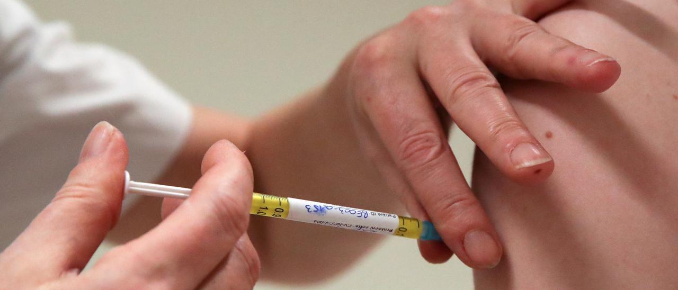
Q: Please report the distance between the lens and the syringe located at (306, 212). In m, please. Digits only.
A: 0.258
